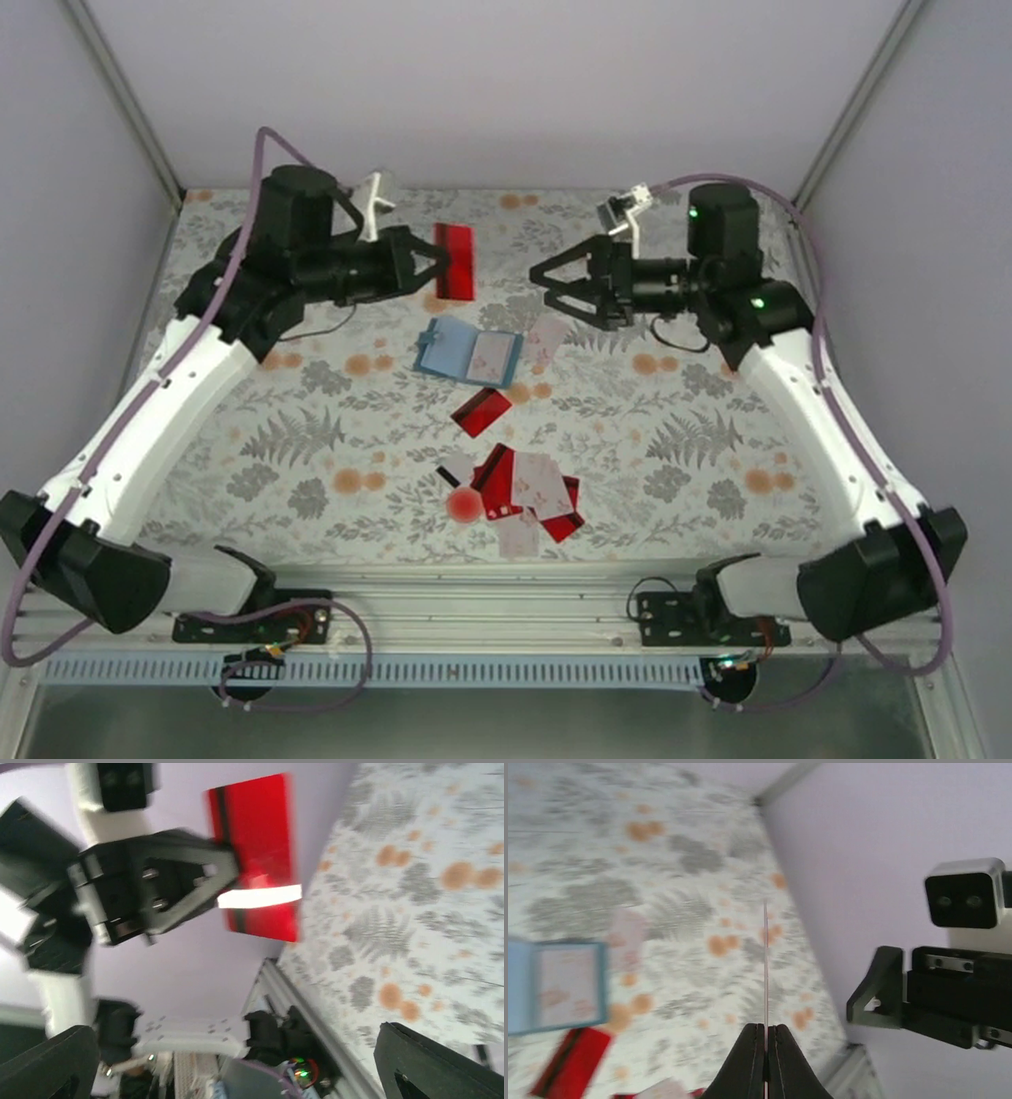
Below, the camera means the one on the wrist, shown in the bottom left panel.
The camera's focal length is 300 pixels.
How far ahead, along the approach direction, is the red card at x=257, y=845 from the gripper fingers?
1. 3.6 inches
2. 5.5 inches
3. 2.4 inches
1. 3.6 inches
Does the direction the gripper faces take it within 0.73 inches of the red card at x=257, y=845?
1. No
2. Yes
1. No
